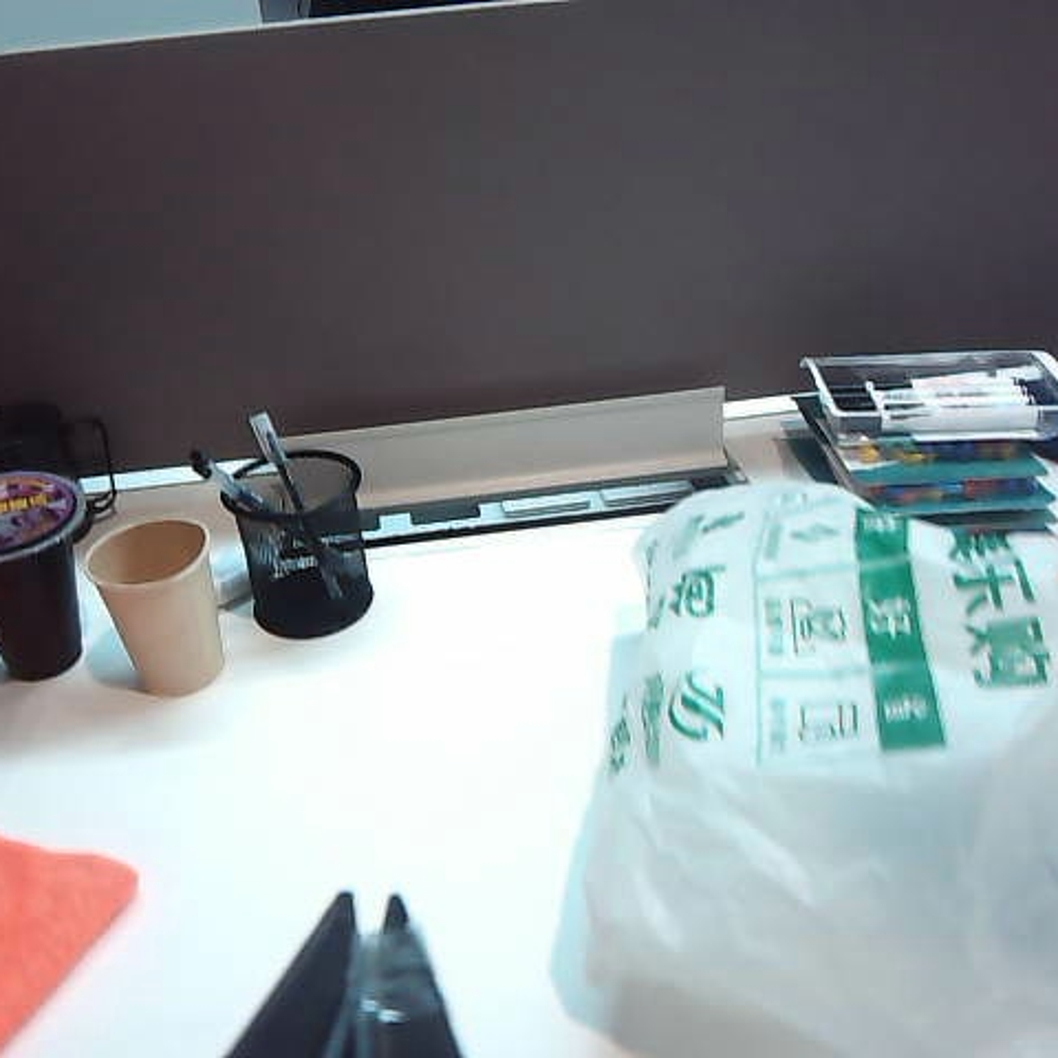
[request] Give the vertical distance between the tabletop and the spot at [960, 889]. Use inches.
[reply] 4.4
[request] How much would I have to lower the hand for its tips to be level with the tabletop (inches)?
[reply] 12.8
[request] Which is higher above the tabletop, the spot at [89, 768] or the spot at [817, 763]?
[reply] spot at [817, 763]
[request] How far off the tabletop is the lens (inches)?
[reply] 16.0
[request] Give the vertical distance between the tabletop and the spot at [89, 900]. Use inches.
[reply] 0.8
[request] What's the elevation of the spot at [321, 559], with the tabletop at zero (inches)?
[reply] 2.1
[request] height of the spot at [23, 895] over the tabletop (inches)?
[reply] 0.7
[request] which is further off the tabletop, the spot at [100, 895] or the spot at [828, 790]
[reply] spot at [828, 790]
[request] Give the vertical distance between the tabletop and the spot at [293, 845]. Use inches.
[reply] 0.0
